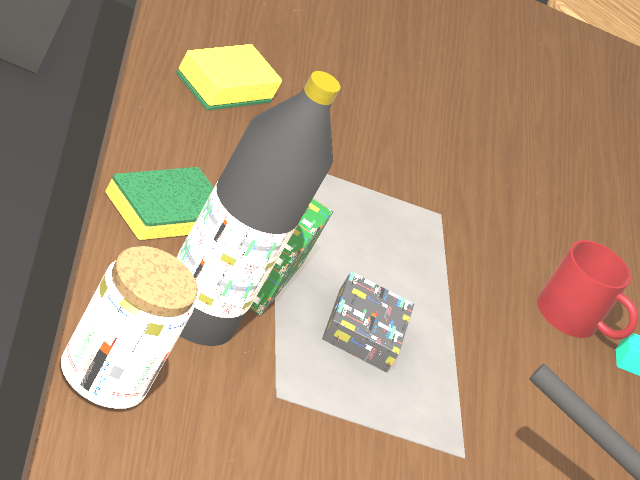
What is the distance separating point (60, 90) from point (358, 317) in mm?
1318

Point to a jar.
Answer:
(129,327)

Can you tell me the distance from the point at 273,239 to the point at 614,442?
1.308 feet

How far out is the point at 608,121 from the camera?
3190 mm

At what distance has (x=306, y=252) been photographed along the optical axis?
8.638ft

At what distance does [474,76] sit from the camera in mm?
3128

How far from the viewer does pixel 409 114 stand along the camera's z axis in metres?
2.996

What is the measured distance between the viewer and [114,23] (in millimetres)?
4010

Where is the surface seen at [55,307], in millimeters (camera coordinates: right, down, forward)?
(-358, 91, 3432)

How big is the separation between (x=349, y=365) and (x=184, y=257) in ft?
0.736

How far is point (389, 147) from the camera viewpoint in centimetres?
292.4

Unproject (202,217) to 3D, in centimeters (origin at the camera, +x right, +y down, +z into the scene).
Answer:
(-11.4, -2.2, 245.5)

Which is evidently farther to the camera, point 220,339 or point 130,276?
point 220,339

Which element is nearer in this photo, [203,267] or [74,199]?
[203,267]

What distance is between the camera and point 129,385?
235.6cm

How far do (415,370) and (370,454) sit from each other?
16.0 centimetres

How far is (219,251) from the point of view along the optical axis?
244.0cm

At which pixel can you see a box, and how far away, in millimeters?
[368, 321], 2605 millimeters

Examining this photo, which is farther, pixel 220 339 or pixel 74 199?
pixel 74 199
